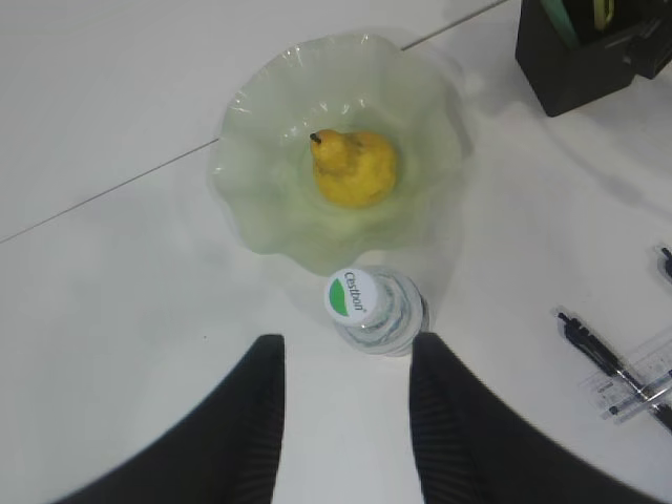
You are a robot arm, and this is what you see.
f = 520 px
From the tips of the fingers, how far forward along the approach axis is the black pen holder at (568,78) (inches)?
Something like 12.1 inches.

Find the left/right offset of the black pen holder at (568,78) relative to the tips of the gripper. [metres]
Estimate: 0.170 metres to the right.

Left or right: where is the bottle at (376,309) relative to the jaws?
Hmm, right.

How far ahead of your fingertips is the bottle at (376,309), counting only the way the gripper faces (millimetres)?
Something like 141 millimetres.

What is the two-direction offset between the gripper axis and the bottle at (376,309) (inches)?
It's 0.7 inches to the right and 2.5 inches down in the gripper's frame.

